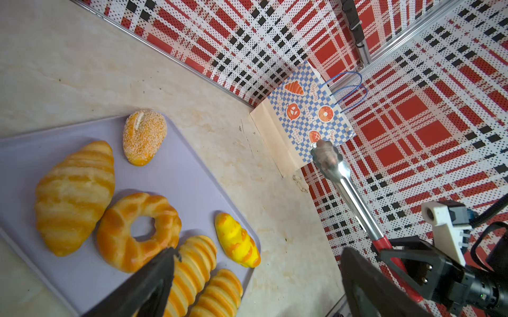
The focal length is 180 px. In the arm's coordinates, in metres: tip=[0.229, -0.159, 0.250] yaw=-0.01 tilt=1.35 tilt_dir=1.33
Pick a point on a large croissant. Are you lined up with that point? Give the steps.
Large croissant: at (198, 250)
Where the gripper would land, going straight down: (112, 311)
Gap right in the picture ~ 0.074 m
Gap up in the picture ~ 0.072 m
Picture right, in the arm's axes = (cos(yaw), sin(yaw)) = (cos(-0.01), sin(-0.01)) = (1.000, -0.010)
Picture up, in the arm's axes = (-sin(yaw), cos(yaw)) = (0.010, 1.000)
Move = gap right * picture right + gap up * picture up = 0.074 * (1.000, -0.010) + 0.072 * (0.010, 1.000) = (0.075, 0.071) m
Goal = tip + move = (0.229, -0.159) + (0.075, 0.071) = (0.304, -0.088) m
Length of the move = sqrt(0.075**2 + 0.071**2) = 0.103 m
Lined up (within 0.02 m)? 0.103 >= 0.02, so no
